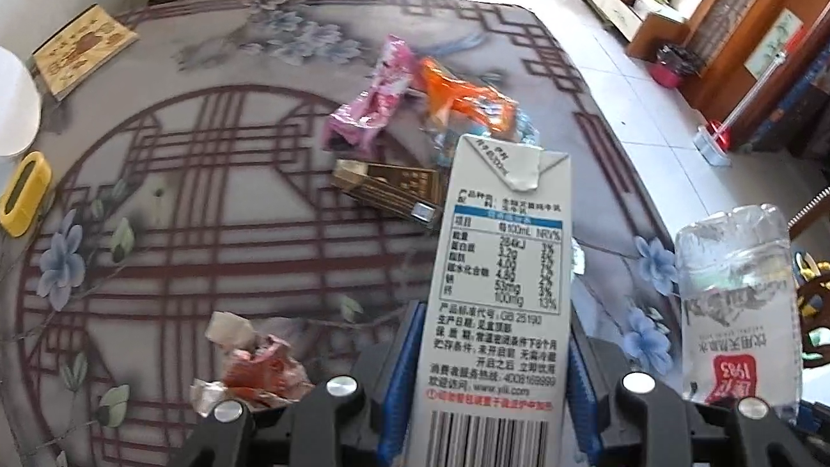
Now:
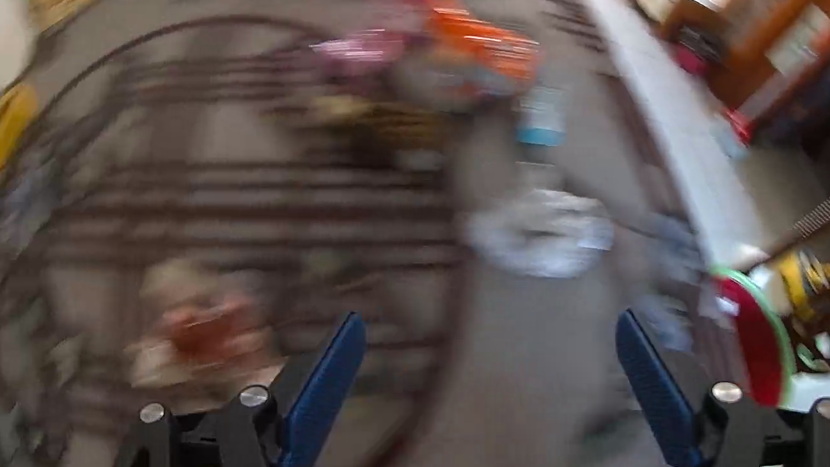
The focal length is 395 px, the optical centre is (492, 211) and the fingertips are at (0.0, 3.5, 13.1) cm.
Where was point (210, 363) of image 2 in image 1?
[260, 396]
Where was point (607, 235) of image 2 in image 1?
[595, 261]
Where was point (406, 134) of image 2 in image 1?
[414, 188]
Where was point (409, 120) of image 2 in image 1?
[415, 175]
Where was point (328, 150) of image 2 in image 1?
[346, 205]
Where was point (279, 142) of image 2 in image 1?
[299, 201]
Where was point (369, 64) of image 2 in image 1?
[374, 127]
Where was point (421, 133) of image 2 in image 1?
[427, 186]
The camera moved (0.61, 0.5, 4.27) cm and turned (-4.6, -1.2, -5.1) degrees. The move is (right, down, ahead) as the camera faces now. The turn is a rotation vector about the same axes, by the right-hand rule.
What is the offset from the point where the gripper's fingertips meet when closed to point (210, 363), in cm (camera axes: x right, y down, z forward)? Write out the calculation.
Same point in image 1: (260, 396)
Lens distortion: too large to triangulate
Estimated depth ~ 14.0 cm
Right of the camera ~ -13.3 cm
Down from the camera ~ 7.2 cm
From the fingertips = (right, down, depth) - fingertips = (-13.3, 7.2, 14.0) - (0.0, 3.5, 13.1) = (-13.3, 3.7, 0.9) cm
If I closed now, would that point be between the fingertips? no
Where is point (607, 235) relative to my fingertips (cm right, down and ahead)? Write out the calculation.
Same point in image 1: (595, 261)
Lens distortion: small
Corrected for the turn = (595, 261) rotated by (4.6, 1.2, 5.1) degrees = (600, 239)
Shift in x = 600 - 607 = -7 px, too small to triangulate
Estimated depth ~ 30.9 cm
Right of the camera ~ 9.4 cm
Down from the camera ~ 2.0 cm
From the fingertips = (right, down, depth) - fingertips = (9.4, 2.0, 30.9) - (0.0, 3.5, 13.1) = (9.4, -1.5, 17.8) cm
If I closed now, would that point be between the fingertips? no
